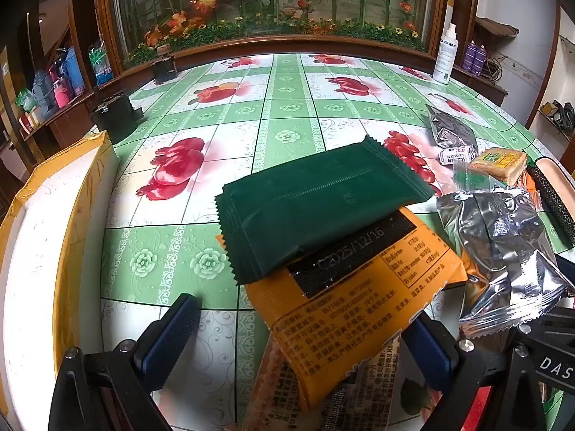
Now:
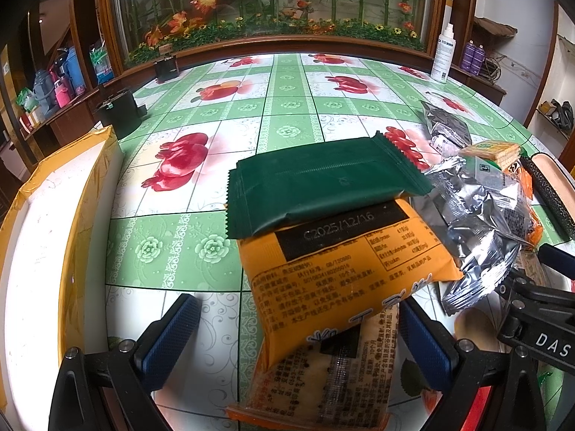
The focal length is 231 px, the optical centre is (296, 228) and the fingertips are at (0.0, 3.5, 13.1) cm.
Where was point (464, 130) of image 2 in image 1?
[470, 136]
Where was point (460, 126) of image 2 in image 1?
[466, 132]
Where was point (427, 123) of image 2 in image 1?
[432, 128]
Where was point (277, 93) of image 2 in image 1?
[276, 95]
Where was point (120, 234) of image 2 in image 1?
[114, 245]
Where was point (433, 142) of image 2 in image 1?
[438, 148]
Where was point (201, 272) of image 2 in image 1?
[197, 288]
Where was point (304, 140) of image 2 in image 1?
[304, 146]
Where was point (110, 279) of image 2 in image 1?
[105, 292]
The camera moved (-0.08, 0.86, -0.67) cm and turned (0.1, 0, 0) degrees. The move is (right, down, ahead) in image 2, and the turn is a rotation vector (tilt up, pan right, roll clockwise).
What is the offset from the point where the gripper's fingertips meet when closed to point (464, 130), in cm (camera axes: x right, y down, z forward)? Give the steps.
In image 1: (470, 136)
Lens distortion: too large to triangulate
Depth ≈ 20.4 cm
Right of the camera ≈ 20.2 cm
Down from the camera ≈ -11.8 cm
Offset = (right, down, depth) - fingertips = (20.2, -11.8, 20.4) - (0.0, 3.5, 13.1) = (20.2, -15.3, 7.3) cm
Is that point where the fingertips would close? no
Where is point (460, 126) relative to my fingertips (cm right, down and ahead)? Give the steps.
In image 1: (466, 132)
Lens distortion: too large to triangulate
Depth ≈ 20.6 cm
Right of the camera ≈ 19.9 cm
Down from the camera ≈ -12.3 cm
Offset = (right, down, depth) - fingertips = (19.9, -12.3, 20.6) - (0.0, 3.5, 13.1) = (19.9, -15.8, 7.5) cm
Is that point where the fingertips would close? no
